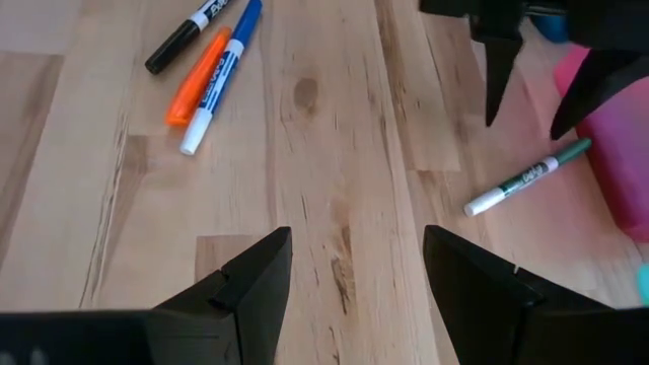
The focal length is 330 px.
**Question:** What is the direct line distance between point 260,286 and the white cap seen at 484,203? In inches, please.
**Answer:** 7.5 in

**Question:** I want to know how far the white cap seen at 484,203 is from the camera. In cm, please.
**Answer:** 22.1 cm

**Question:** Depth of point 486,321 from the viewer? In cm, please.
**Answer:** 7.1 cm

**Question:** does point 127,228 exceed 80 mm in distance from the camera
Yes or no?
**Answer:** Yes

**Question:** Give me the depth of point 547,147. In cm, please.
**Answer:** 26.3 cm

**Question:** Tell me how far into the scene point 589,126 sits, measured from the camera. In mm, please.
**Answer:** 266 mm

